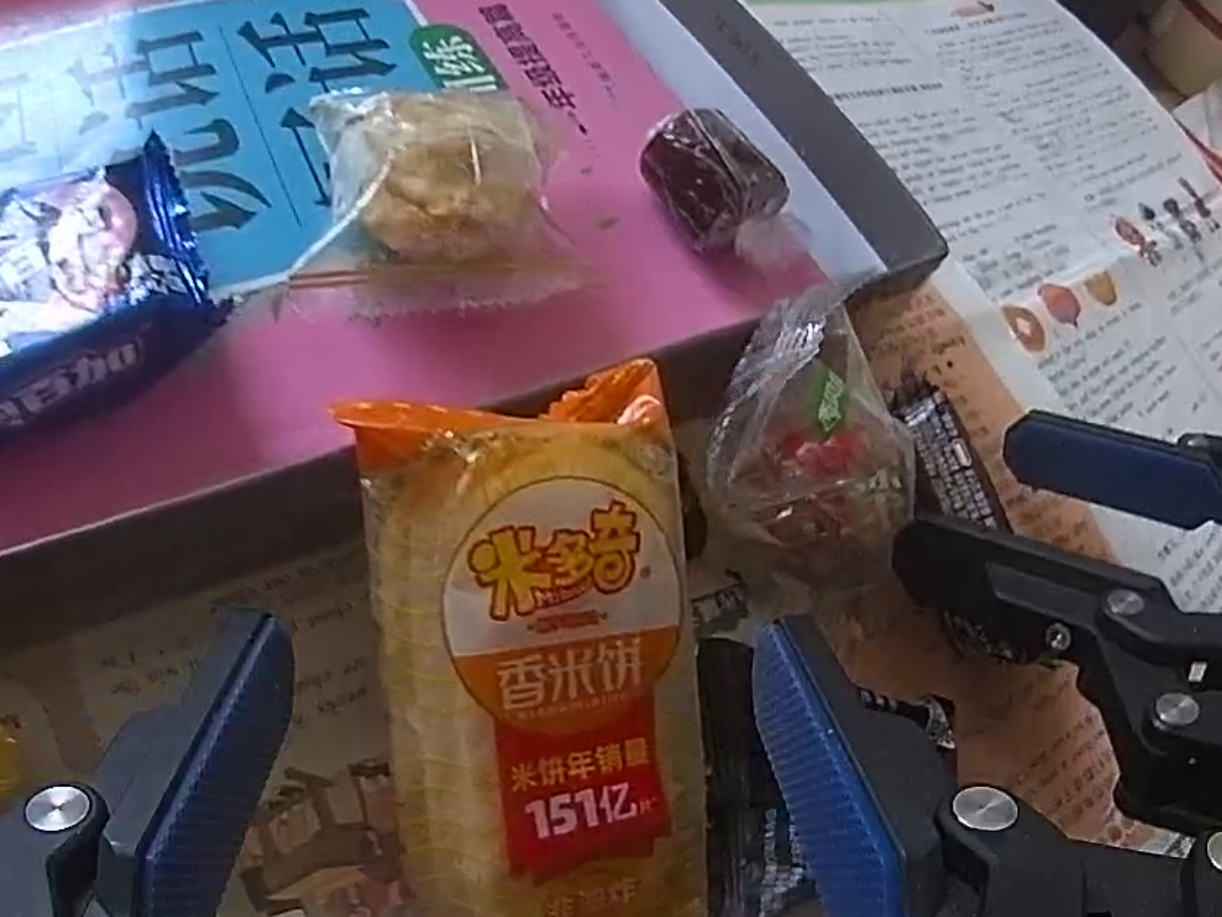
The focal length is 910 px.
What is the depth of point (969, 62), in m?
0.34
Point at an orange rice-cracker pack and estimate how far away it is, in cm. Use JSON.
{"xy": [529, 571], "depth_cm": 12.3}
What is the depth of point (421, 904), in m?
0.12
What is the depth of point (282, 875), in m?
0.13
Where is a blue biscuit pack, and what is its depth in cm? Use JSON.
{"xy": [41, 300], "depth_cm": 14.1}
